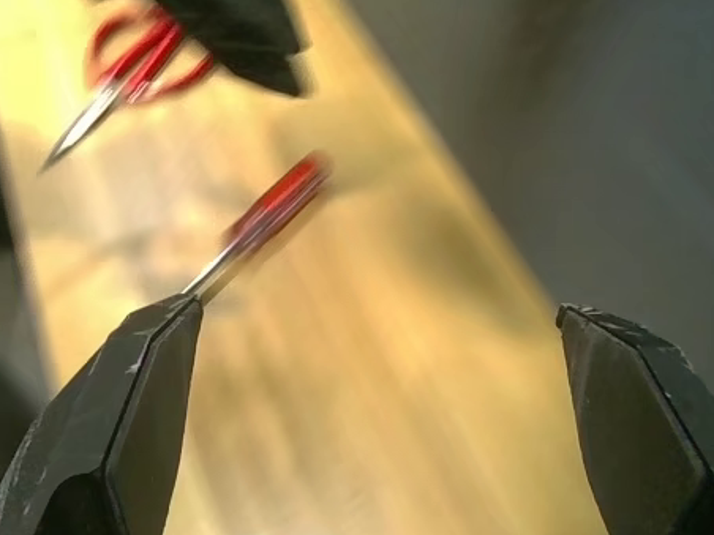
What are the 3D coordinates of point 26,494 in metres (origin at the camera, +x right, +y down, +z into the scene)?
(-0.040, 0.028, 0.073)

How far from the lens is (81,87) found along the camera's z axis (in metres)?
0.420

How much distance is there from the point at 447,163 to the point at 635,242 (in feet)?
0.478

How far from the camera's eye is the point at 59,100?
16.10 inches

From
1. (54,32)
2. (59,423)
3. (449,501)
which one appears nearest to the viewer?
(59,423)

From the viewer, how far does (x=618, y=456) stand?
102 mm

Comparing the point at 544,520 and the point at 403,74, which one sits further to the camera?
the point at 403,74

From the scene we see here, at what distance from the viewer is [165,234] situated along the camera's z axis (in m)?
0.362

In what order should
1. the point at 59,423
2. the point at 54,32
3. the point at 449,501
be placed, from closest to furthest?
the point at 59,423
the point at 449,501
the point at 54,32

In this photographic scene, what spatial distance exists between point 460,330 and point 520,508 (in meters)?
0.101

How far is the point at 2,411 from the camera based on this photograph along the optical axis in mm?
416

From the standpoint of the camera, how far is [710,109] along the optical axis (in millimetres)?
284

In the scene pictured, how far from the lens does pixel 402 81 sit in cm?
49.1

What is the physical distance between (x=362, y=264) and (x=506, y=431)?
0.125m

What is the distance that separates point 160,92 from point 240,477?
0.900ft

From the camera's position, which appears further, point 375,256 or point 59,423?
point 375,256

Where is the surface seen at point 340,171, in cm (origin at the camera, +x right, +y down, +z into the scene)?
(-1.2, -6.3, 41.8)

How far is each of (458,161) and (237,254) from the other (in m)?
0.176

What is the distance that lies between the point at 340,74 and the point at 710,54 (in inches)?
10.42

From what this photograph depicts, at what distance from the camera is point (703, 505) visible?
81 mm

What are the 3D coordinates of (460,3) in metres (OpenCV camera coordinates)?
(0.067, -0.172, 0.416)

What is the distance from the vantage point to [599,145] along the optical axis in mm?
345

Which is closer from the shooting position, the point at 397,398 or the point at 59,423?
the point at 59,423
